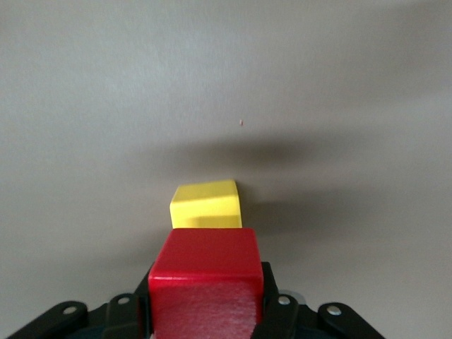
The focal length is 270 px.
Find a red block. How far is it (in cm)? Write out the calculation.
Location: (206, 280)
Edge pixels: (148, 283), (263, 283)
Size in pixels = 263 - 148 = 115 px
True size: about 5.0 cm
Distance = focal length * true size / size in pixels = 270 * 5.0 / 115 = 11.7 cm
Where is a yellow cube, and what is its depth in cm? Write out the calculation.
Location: (206, 205)
Edge pixels: (170, 204), (239, 204)
Size in pixels = 239 - 170 = 69 px
True size: about 4.9 cm
Distance = focal length * true size / size in pixels = 270 * 4.9 / 69 = 19.2 cm
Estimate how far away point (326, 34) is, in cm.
21.7
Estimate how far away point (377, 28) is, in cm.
21.7
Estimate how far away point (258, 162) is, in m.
0.237
